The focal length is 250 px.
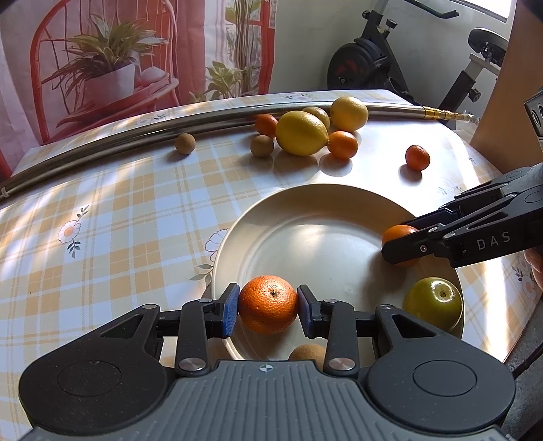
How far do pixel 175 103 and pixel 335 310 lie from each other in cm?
78.0

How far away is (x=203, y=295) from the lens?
182 mm

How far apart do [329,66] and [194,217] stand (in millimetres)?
1481

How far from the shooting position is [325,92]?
496 millimetres

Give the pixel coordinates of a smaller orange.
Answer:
(400,232)

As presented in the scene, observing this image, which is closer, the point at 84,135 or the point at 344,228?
the point at 344,228

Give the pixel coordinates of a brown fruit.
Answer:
(307,355)

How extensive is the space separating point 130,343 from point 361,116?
0.383 metres

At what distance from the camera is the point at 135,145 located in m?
0.295

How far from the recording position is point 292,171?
286 millimetres

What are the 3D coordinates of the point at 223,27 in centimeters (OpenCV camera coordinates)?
(-14.1, -66.1, 62.7)

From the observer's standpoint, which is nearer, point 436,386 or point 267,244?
point 436,386

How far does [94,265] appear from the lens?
18.9 centimetres

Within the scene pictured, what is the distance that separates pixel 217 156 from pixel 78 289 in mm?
216

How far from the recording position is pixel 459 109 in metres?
0.689

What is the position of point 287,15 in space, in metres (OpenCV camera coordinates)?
(0.118, -1.176, 1.023)

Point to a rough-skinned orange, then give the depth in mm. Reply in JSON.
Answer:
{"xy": [268, 292], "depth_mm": 137}

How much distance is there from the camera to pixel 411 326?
0.253ft

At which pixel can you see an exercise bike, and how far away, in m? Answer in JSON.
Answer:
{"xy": [373, 58], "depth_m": 0.939}

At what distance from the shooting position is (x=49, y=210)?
0.743 feet

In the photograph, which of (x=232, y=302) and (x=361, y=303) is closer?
(x=232, y=302)

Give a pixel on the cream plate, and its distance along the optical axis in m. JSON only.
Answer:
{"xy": [305, 244], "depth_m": 0.212}

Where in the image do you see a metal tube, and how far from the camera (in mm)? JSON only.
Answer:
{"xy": [102, 142], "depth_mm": 277}
